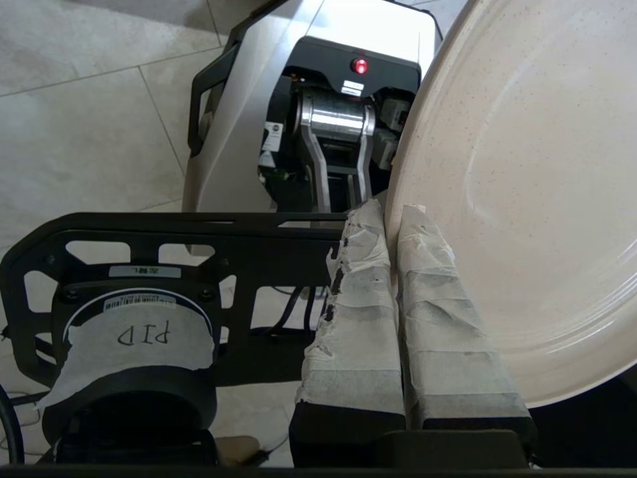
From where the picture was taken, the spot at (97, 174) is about 42.5 in away.
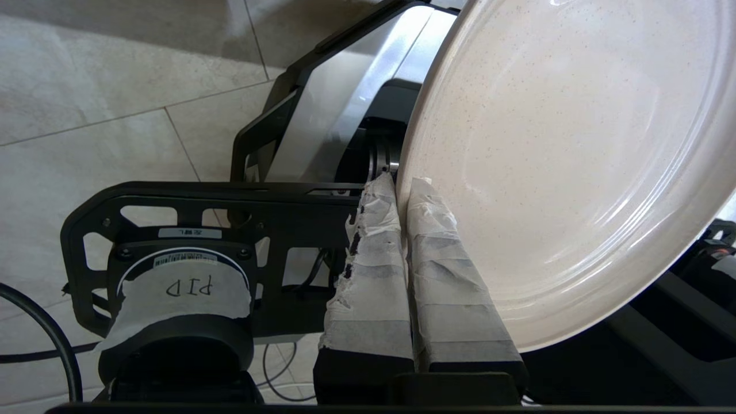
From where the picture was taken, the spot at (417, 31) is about 17.8 in away.
